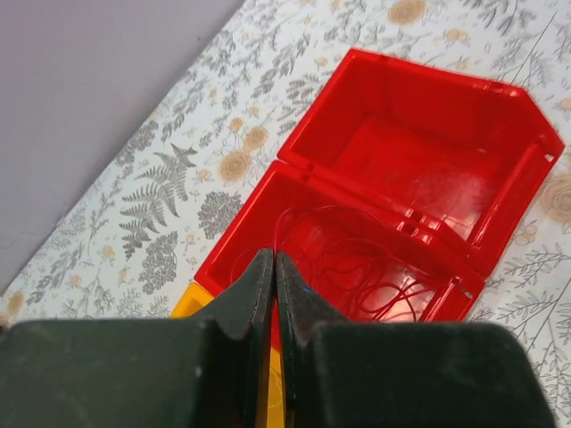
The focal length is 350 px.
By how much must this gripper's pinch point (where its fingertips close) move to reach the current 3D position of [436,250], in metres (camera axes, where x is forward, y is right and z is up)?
(0.079, 0.105, -0.004)

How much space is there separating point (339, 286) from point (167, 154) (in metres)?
0.284

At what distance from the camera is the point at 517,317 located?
0.258 metres

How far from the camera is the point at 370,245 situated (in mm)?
309

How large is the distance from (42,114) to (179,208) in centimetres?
18.9

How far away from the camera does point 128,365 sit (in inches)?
1.22

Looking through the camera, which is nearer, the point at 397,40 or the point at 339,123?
the point at 339,123

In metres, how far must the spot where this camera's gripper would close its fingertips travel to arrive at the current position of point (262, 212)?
0.151

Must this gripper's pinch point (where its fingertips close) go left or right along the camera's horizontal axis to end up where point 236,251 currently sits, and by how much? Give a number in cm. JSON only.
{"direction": "left", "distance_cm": 3.3}

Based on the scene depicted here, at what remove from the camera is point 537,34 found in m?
0.327

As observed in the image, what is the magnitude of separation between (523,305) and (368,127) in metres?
0.206

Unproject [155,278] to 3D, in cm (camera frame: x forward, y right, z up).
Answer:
(39.3, -13.8, -6.9)

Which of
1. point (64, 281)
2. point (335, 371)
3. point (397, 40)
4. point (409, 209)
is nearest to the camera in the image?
point (335, 371)

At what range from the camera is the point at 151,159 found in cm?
46.3

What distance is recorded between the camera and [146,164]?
462 mm

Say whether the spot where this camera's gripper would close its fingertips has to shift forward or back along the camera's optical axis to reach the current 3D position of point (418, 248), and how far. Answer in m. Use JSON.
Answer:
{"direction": "forward", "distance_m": 0.088}

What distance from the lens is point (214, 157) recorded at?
0.423 metres

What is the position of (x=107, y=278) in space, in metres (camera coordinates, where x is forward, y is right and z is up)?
(0.419, -0.206, -0.074)

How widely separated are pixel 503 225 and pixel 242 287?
0.229 m

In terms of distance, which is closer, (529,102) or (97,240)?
(529,102)

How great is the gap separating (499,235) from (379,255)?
9.4 centimetres

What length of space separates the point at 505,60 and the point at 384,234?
226 mm

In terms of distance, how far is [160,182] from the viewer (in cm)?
44.2

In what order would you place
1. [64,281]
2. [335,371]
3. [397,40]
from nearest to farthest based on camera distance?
1. [335,371]
2. [397,40]
3. [64,281]

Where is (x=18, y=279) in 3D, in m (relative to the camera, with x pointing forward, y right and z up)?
(0.478, -0.360, -0.086)

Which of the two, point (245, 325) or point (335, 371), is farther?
point (245, 325)

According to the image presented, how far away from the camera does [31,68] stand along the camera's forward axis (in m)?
0.369
